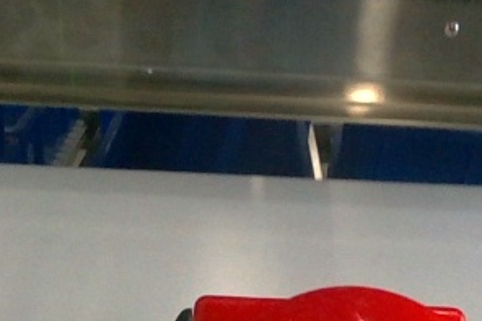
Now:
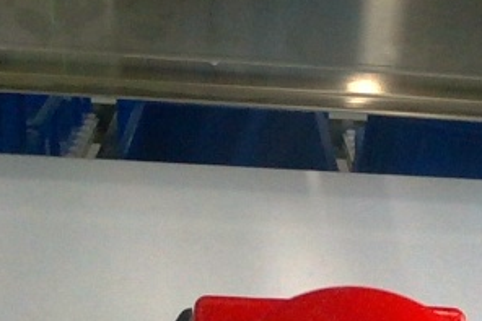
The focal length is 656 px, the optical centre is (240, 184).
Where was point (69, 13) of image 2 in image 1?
[0, 22]
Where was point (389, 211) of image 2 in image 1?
[333, 215]
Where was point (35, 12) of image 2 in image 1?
out of view
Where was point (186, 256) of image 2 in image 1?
[122, 262]
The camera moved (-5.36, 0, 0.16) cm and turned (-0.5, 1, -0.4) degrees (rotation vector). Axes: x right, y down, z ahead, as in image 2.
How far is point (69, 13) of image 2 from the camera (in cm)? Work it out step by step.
Same point in image 1: (0, 22)
Lens distortion: small
With the camera's turn undone = (0, 22) rotated by (0.5, -1, 0.4) degrees = (-12, 13)
Disparity in x = -12 - 69 = -81 px
Pixels from centre = -12 - 240 = -252 px
Depth = (focal length × move right - pixels from centre × move ahead) / disparity = (656 × (-5.36) - (-252) × 0.16) / (-81) = (-3516.16 - (-40.32)) / (-81) = -3475.84 / (-81) = 42.9 cm
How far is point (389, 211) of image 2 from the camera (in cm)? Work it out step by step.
Same point in image 1: (333, 215)
Lens distortion: small
With the camera's turn undone = (333, 215) rotated by (0.5, -1, 0.4) degrees = (321, 210)
Disparity in x = 321 - 389 = -68 px
Pixels from centre = 321 - 240 = 81 px
Depth = (focal length × move right - pixels from centre × move ahead) / disparity = (656 × (-5.36) - 81 × 0.16) / (-68) = (-3516.16 - 12.96) / (-68) = -3529.12 / (-68) = 51.9 cm
